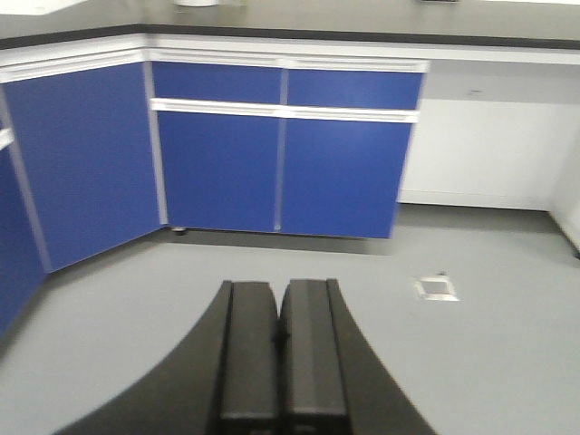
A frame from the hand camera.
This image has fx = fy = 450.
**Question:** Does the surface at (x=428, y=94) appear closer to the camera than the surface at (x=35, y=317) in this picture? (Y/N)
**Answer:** N.

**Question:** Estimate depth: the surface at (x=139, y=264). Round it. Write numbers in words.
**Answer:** One hundred forty-nine centimetres.

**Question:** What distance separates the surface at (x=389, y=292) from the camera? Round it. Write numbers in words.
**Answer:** One hundred forty-two centimetres.

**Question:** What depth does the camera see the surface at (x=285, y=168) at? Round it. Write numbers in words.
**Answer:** One hundred forty centimetres.

